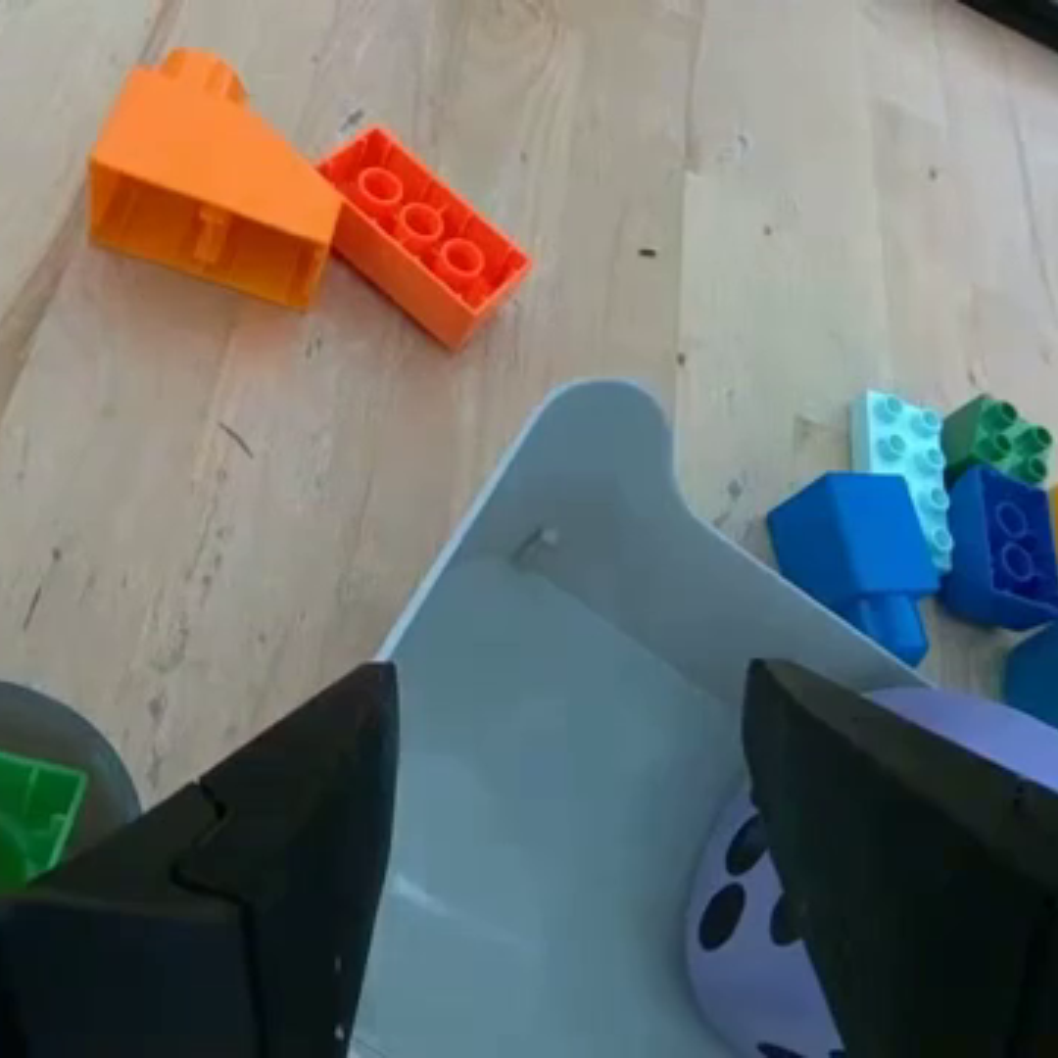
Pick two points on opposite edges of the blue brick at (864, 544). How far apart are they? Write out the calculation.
True size ≈ 4.9 cm
Opposite edges: (793, 494), (933, 592)
Size in pixels = sqrt((933 - 793)^2 + (592 - 494)^2) = 171 px
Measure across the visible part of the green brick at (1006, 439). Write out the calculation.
True size ≈ 4.0 cm
Opposite edges: (941, 439), (1050, 439)
Size in pixels = 1050 - 941 = 109 px
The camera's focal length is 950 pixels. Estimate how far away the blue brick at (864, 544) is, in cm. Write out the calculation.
Distance = focal length * true size / size in pixels = 950 * 4.9 / 171 = 27.2 cm
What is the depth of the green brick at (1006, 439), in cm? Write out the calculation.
Distance = focal length * true size / size in pixels = 950 * 4.0 / 109 = 34.9 cm
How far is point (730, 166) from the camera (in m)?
0.374
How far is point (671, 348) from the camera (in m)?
0.323
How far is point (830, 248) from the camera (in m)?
0.376
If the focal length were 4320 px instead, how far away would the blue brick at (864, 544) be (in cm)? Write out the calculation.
Distance = focal length * true size / size in pixels = 4320 * 4.9 / 171 = 123.8 cm
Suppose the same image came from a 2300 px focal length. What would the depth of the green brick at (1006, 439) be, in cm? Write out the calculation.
Distance = focal length * true size / size in pixels = 2300 * 4.0 / 109 = 84.4 cm
